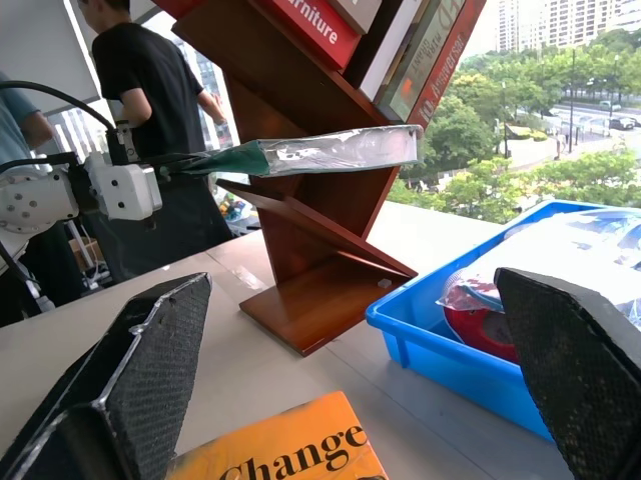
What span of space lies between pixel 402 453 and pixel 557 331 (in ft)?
0.855

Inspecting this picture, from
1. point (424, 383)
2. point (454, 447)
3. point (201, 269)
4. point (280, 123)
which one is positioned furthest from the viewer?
point (201, 269)

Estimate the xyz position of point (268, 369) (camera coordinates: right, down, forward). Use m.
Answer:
(-0.049, 0.136, 0.418)

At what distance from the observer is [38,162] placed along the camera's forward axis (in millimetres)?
364

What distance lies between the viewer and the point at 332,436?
28.6cm

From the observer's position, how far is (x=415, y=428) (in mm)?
310

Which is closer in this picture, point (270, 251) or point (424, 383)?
point (424, 383)

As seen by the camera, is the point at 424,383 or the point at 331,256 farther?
the point at 331,256

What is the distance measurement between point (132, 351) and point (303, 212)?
12.80 inches

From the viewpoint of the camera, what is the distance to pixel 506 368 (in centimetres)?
26.0

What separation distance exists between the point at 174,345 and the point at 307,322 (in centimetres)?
39.4

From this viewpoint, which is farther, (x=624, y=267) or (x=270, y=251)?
(x=270, y=251)

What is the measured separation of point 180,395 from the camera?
0.080 metres

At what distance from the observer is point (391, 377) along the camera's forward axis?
36.6 cm

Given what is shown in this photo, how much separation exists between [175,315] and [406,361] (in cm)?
31.3

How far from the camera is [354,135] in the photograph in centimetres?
30.7

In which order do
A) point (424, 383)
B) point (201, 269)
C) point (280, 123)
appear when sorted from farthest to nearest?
point (201, 269)
point (280, 123)
point (424, 383)

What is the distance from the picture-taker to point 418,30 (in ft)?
1.236

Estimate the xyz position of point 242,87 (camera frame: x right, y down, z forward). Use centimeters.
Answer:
(-9.0, -19.1, 48.8)

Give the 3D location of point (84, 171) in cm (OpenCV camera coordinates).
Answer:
(-21.5, -6.5, 36.5)

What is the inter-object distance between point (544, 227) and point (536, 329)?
39.1 cm

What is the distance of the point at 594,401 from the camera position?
0.209 feet

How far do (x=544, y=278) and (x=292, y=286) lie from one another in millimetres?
481
